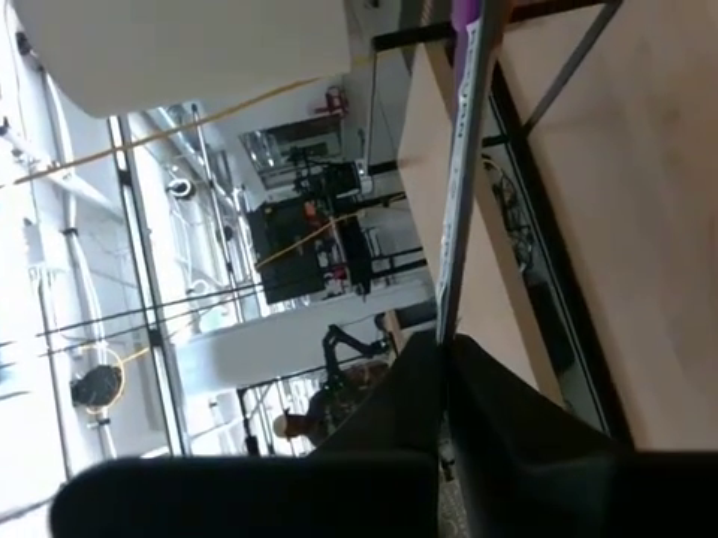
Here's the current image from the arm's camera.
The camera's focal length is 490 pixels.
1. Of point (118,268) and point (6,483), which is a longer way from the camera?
point (118,268)
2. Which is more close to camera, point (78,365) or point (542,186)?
point (542,186)
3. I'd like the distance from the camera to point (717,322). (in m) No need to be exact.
~0.3 meters
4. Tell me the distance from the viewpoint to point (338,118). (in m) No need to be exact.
~3.3 meters
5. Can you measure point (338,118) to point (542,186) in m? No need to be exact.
~3.0 meters
